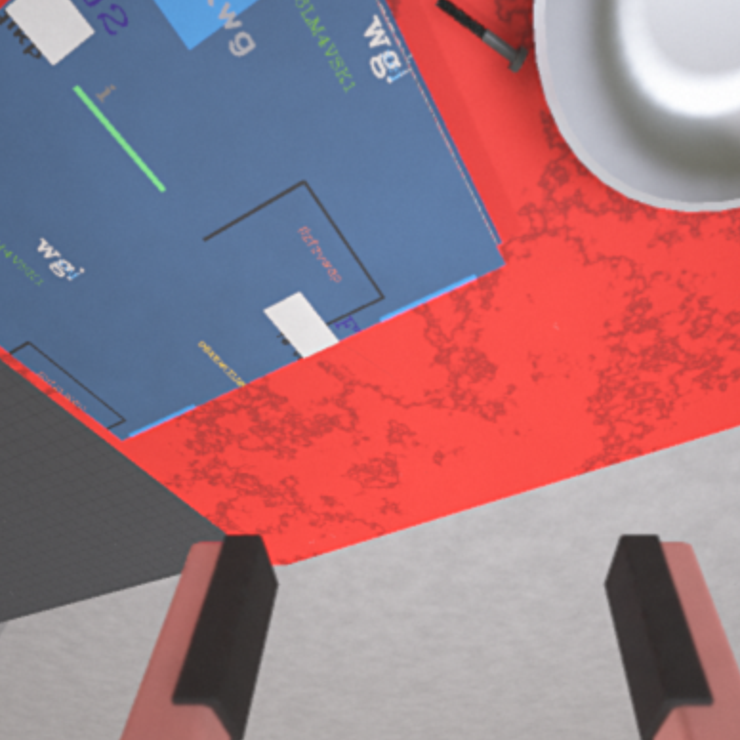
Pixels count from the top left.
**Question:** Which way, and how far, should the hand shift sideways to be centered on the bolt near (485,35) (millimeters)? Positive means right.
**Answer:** 14

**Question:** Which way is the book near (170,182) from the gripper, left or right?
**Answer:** left

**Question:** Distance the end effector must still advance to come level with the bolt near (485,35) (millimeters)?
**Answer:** 154

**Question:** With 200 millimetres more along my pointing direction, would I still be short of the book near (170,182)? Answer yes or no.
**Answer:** no

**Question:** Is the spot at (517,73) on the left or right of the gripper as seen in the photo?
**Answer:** right

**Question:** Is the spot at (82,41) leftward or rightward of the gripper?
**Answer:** left

